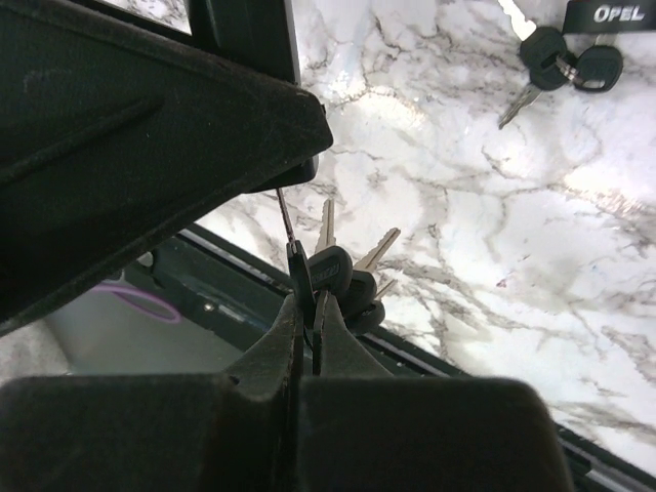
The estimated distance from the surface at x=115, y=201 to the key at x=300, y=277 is 0.06 meters.
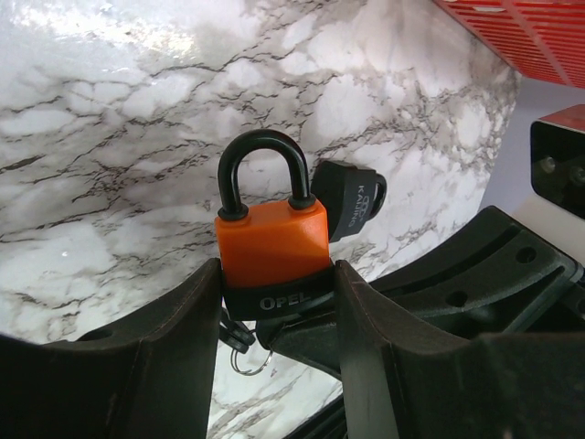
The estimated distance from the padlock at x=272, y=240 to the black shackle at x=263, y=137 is 0.04 meters.
